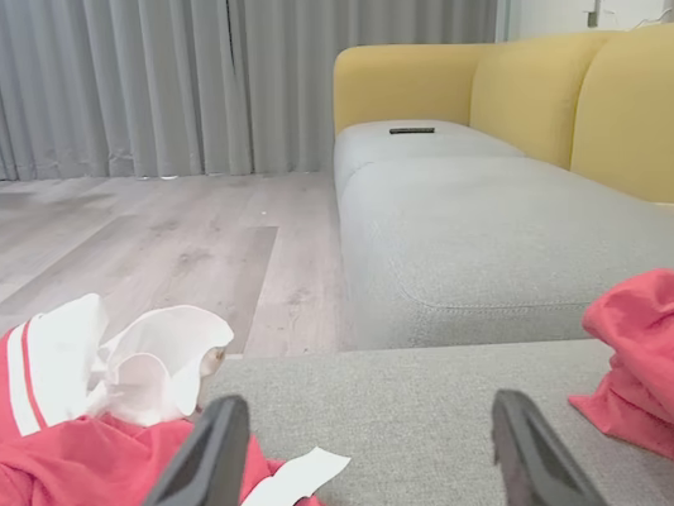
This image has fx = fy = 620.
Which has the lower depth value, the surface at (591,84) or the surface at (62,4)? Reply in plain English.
The surface at (591,84) sits closer.
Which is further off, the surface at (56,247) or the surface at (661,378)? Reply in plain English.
The surface at (56,247) is farther.
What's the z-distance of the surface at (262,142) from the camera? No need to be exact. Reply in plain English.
Close to 13 feet.
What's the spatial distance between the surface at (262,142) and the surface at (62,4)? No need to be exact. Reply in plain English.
Roughly 4 feet.
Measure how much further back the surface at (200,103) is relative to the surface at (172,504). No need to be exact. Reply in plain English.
12 feet behind.
